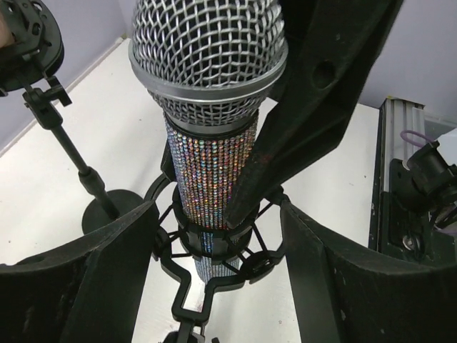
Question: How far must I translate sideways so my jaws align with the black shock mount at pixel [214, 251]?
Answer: 0.3 centimetres to the left

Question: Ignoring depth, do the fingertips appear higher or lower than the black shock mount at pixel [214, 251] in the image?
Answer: higher

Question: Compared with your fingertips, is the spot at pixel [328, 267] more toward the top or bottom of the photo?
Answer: bottom

